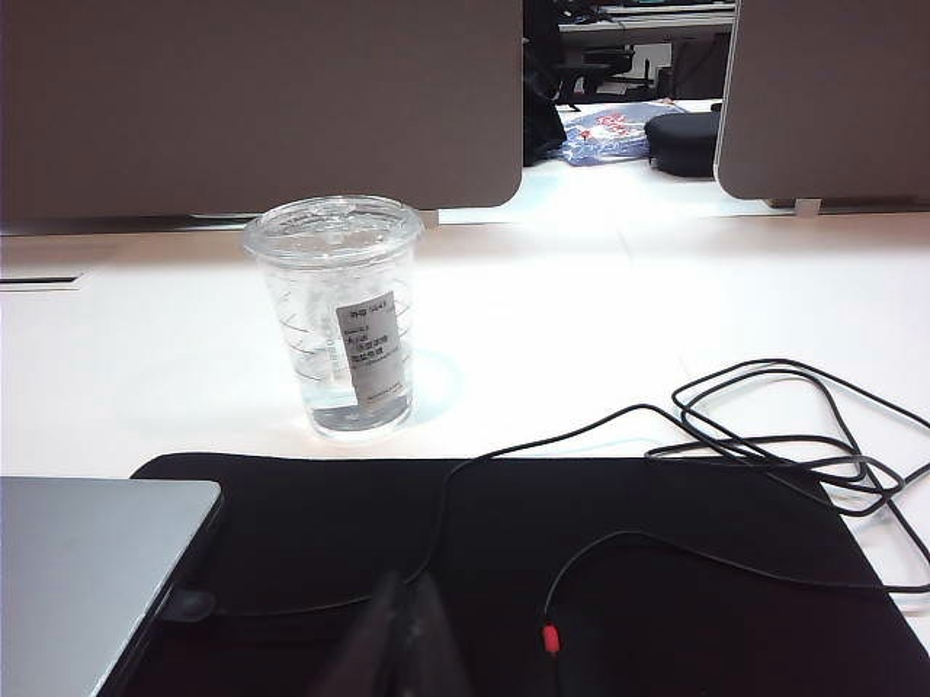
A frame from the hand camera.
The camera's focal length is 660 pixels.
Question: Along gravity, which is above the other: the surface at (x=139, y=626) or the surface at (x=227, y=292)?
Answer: the surface at (x=139, y=626)

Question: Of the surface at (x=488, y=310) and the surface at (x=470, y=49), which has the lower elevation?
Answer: the surface at (x=488, y=310)

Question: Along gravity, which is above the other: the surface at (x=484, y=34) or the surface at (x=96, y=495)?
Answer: the surface at (x=484, y=34)

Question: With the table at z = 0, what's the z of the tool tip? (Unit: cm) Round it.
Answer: ~15 cm

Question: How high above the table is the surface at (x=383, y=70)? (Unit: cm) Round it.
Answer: ~16 cm

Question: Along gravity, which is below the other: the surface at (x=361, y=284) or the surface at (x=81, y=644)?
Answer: the surface at (x=81, y=644)

